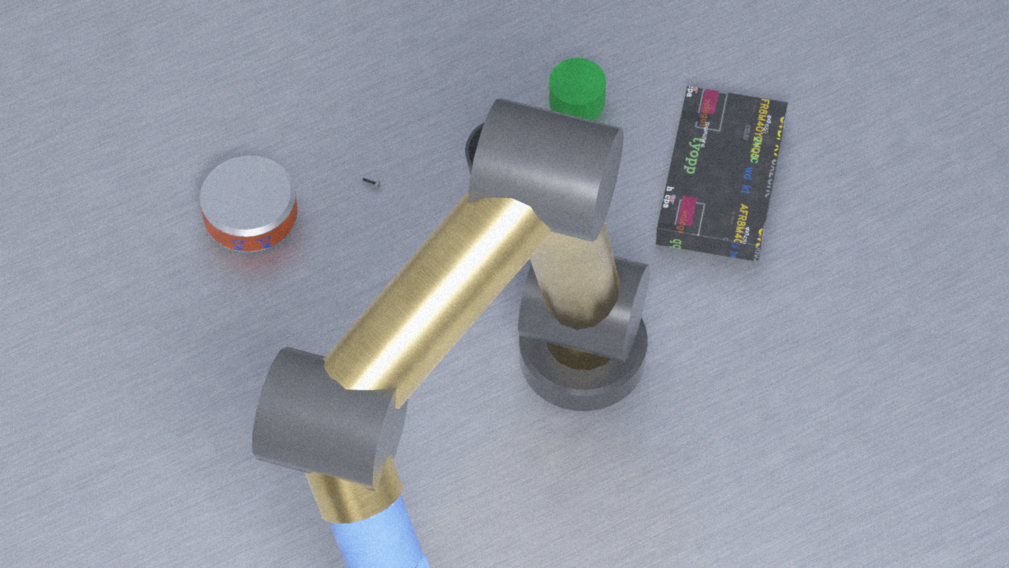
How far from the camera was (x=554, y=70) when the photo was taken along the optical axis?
2735mm

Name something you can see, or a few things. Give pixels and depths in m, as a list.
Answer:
- can (248, 203): 2.659 m
- cylinder (577, 88): 2.724 m

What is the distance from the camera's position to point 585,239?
2.147 m

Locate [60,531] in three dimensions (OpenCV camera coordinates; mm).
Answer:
(-375, 209, 2534)

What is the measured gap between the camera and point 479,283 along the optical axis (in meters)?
2.141

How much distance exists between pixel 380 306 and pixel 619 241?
558 mm

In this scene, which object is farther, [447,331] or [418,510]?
[418,510]

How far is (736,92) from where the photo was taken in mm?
2757

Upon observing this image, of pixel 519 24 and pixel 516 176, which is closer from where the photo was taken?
pixel 516 176

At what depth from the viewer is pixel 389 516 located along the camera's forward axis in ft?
7.194

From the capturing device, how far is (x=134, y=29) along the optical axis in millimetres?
2801

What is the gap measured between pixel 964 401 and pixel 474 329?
0.430 m

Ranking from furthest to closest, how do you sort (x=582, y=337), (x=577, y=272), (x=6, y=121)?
(x=6, y=121) > (x=582, y=337) > (x=577, y=272)

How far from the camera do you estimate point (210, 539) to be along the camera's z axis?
99.55 inches

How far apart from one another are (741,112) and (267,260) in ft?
1.468

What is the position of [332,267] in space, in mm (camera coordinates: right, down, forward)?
(-153, -15, 2665)

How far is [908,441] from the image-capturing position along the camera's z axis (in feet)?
8.431

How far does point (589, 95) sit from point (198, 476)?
0.502 m
